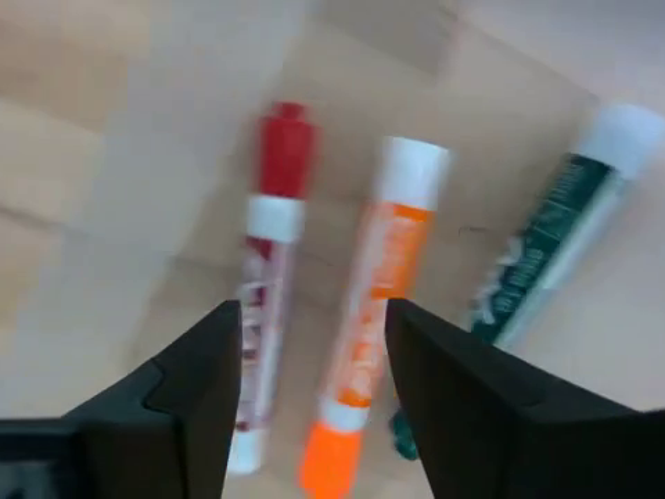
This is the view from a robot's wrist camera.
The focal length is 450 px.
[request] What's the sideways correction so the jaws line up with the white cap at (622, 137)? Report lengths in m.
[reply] right by 0.084 metres
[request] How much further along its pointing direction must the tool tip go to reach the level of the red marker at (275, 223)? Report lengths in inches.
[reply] 1.6 inches
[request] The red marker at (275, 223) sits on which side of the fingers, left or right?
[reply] left
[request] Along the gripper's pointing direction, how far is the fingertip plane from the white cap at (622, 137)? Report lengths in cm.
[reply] 3.1 centimetres
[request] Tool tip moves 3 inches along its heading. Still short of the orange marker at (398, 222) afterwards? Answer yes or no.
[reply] no
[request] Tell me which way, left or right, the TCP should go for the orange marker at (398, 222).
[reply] right
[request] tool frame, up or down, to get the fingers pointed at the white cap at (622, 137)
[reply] up
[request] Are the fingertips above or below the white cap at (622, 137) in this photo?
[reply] below
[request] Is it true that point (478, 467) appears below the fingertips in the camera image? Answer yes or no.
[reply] yes
